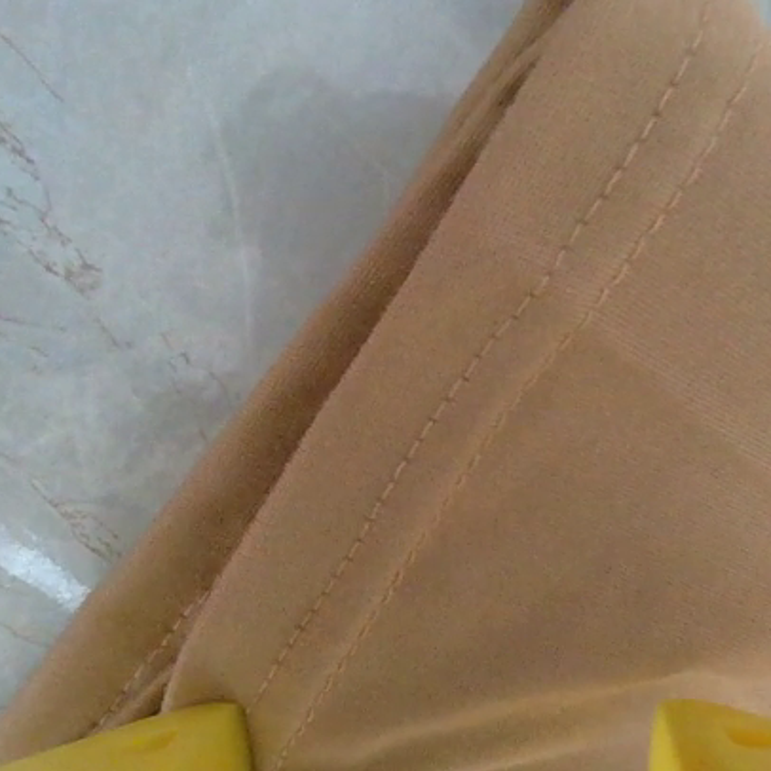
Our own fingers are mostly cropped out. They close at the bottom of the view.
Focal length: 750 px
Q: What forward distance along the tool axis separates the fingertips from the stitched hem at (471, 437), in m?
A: Still 0.010 m.
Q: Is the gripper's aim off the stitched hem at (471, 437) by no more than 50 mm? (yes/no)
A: Yes
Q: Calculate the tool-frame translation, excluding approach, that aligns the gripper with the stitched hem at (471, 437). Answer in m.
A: You'd move 0.003 m right and 0.037 m up.
